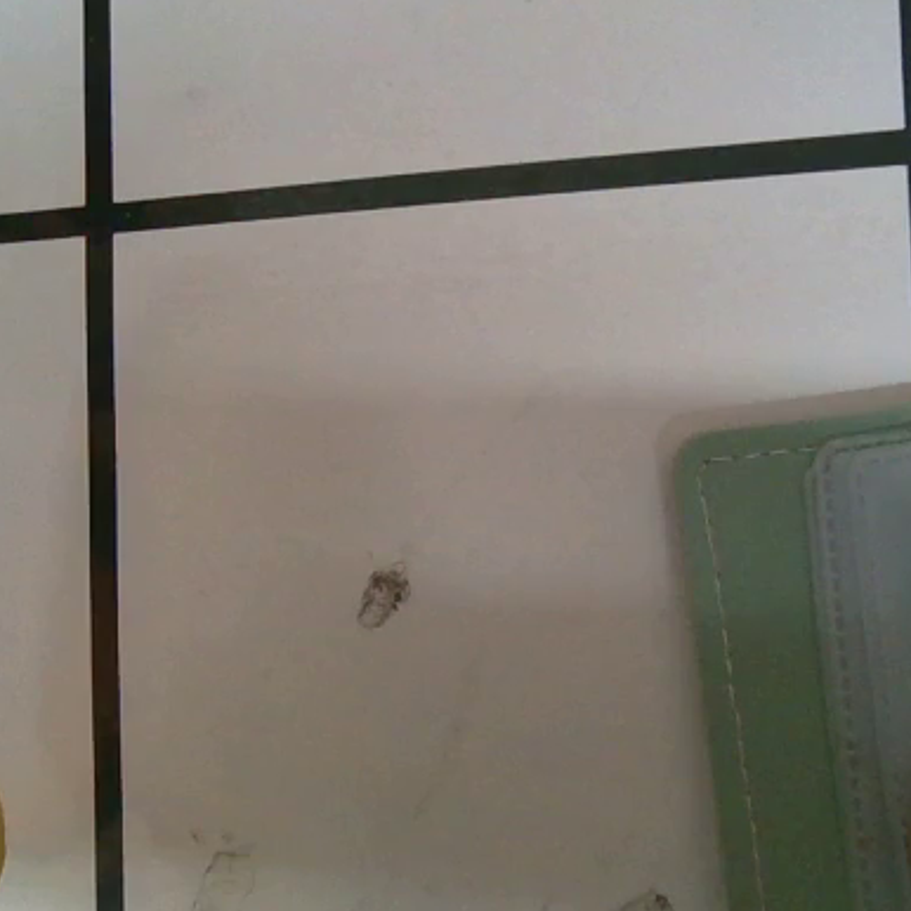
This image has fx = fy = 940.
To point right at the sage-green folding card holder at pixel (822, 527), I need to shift 1.6 inches to the right and 0.8 inches up.
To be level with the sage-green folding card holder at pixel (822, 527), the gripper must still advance 0.8 inches.
